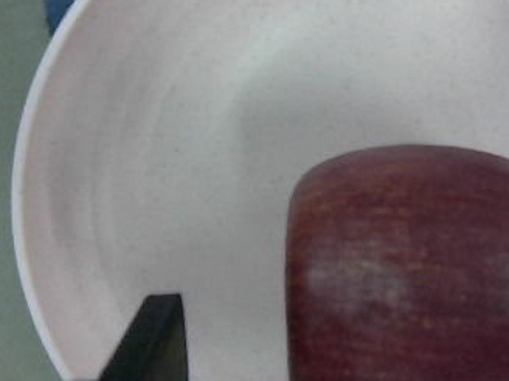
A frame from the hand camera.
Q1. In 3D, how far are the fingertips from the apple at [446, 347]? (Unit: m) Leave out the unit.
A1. 0.027

